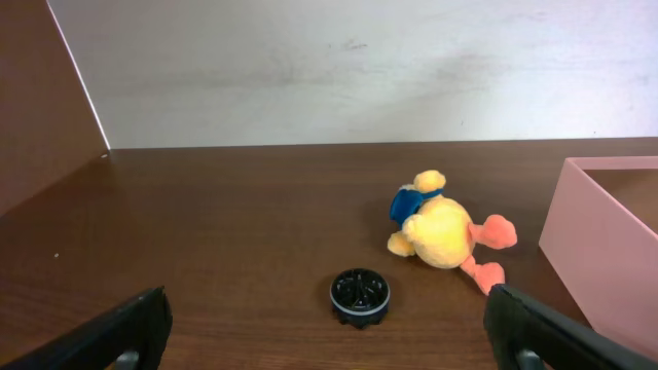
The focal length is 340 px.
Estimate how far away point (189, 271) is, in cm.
35.7
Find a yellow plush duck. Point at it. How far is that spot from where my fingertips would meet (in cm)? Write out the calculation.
Where the fingertips would meet: at (327, 303), depth ≈ 9.5 cm
Yellow plush duck: at (439, 234), depth ≈ 30.5 cm
Ahead = object depth − fingertip depth = 30.5 − 9.5 = 21.0 cm
Right of the fingertips ≈ 10.1 cm
Down from the fingertips ≈ 1.1 cm
Straight-line distance = √(ahead² + right² + down²) = √(21.0² + 10.1² + 1.1²) = 23.3 cm
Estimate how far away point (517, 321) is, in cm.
8.0
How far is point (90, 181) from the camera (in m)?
0.563
